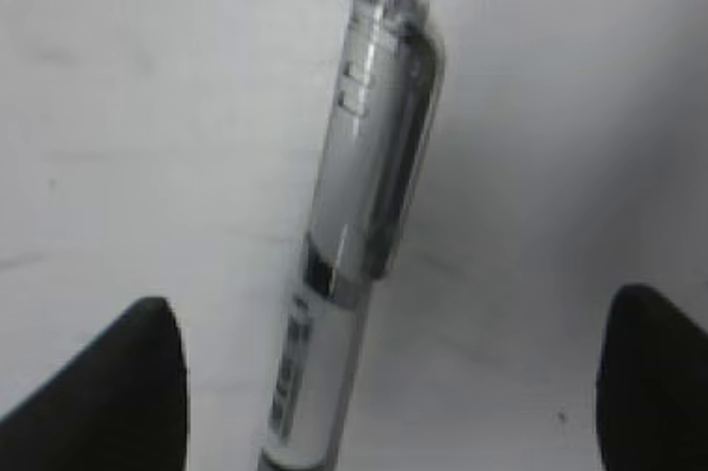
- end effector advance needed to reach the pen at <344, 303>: 36 millimetres
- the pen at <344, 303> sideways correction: 8 millimetres to the left
